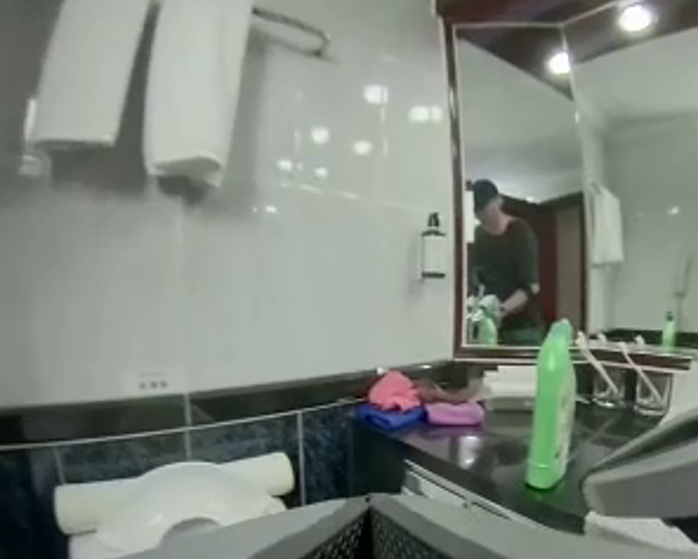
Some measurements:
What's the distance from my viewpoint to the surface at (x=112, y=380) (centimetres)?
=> 51.6 centimetres
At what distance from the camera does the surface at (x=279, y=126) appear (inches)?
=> 27.7 inches
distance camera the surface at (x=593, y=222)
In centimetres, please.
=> 89.0 centimetres
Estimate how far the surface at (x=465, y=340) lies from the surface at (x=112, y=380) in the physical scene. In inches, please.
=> 33.2 inches
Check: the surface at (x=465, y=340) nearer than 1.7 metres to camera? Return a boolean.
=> true
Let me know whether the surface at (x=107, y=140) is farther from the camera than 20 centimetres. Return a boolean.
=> true
